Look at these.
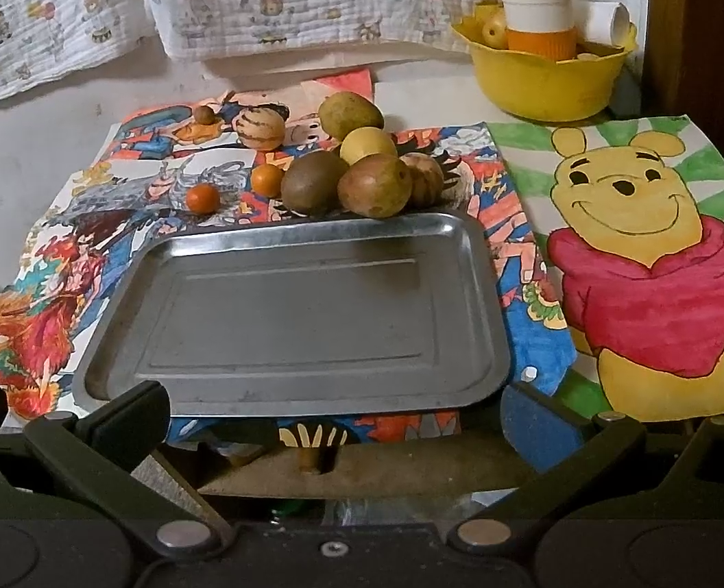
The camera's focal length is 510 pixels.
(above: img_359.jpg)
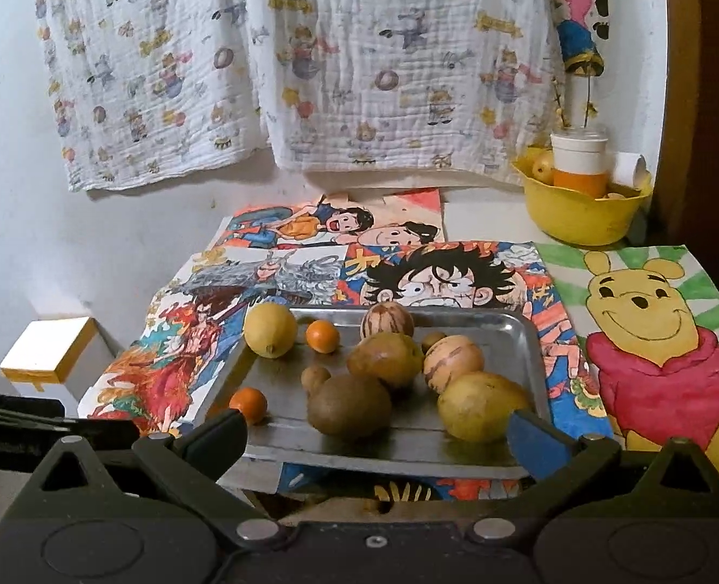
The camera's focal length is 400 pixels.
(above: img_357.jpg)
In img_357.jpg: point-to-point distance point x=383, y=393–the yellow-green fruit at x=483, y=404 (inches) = 3.1
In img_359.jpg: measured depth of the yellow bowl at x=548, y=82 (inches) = 18.4
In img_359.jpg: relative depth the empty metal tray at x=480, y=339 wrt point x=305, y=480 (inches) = -10.9
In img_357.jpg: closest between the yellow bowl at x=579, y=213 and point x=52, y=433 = point x=52, y=433
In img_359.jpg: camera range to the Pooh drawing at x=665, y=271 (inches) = 14.2
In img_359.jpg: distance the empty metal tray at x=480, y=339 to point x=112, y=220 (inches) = 15.4
